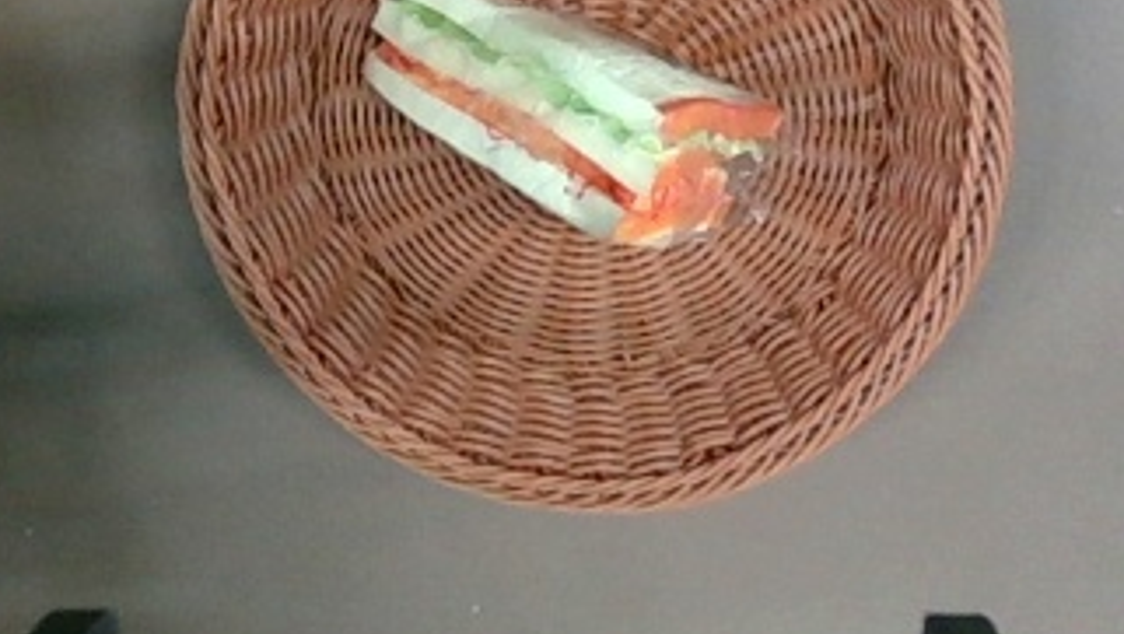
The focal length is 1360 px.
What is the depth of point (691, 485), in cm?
51.9
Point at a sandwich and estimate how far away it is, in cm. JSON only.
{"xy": [572, 103], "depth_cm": 42.9}
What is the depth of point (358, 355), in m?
0.53
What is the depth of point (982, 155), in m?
0.48
